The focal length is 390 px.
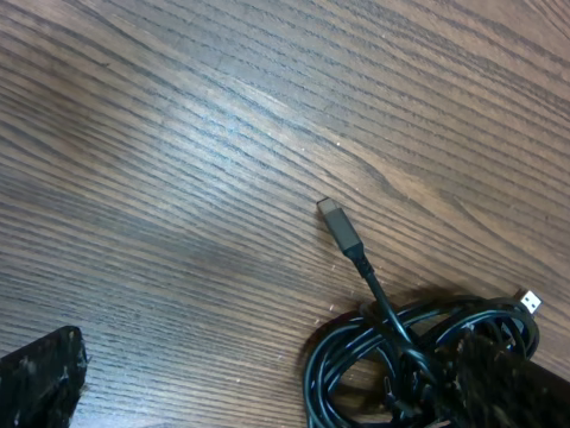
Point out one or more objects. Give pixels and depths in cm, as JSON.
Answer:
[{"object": "plug", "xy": [334, 222], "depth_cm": 20.0}]

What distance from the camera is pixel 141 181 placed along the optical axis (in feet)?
0.537

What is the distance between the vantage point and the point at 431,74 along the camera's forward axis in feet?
0.685

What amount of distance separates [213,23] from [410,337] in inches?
7.07

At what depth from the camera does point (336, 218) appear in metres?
0.200

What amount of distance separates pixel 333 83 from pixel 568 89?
0.172m

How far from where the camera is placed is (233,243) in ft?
0.602

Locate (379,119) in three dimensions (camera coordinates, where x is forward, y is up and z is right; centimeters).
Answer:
(20.1, 4.9, 4.9)

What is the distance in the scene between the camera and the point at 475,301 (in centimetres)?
22.7

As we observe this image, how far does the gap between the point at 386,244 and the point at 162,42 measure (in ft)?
0.496

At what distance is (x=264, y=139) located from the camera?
0.180 m

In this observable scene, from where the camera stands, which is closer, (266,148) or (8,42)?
(8,42)

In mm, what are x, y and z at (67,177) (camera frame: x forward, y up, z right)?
(153, 15, -88)

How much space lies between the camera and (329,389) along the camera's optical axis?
20.5cm

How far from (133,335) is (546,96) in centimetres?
27.6

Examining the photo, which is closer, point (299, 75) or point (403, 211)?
point (299, 75)

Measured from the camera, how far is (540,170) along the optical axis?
0.253 metres

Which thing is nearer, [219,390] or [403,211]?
[219,390]
